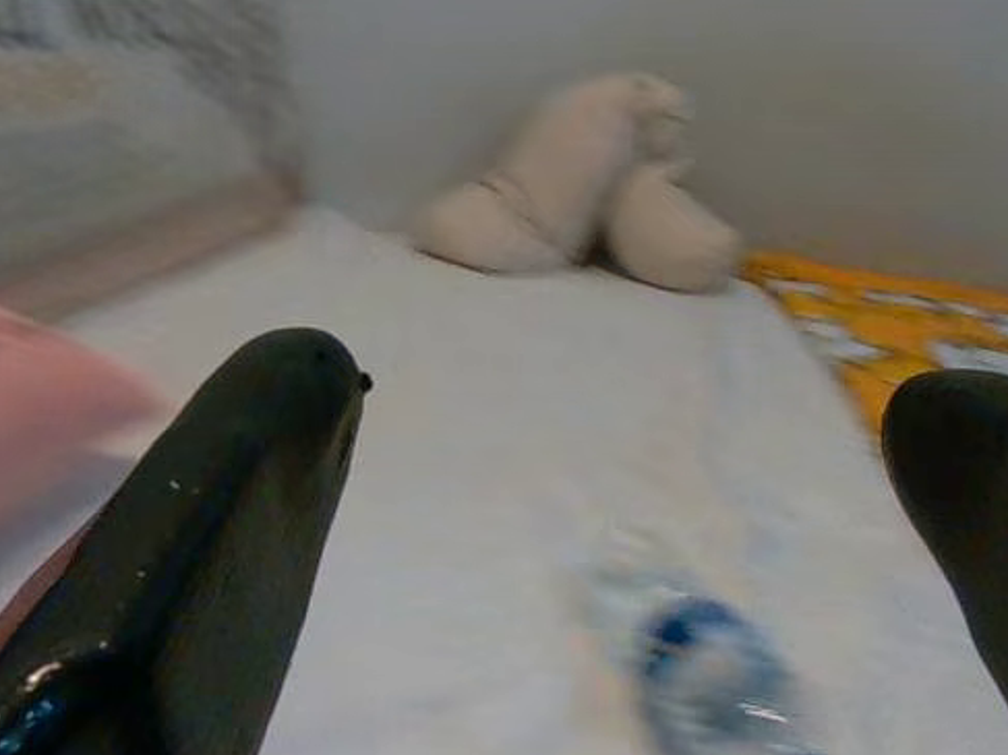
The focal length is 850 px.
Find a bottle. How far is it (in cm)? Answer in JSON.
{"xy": [717, 712], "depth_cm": 38.4}
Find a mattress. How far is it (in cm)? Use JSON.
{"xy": [450, 567], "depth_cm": 50.4}
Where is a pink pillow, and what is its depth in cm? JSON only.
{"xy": [5, 402], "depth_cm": 43.7}
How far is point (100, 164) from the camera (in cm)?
90.7
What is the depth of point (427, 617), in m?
0.458
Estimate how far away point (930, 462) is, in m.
0.094
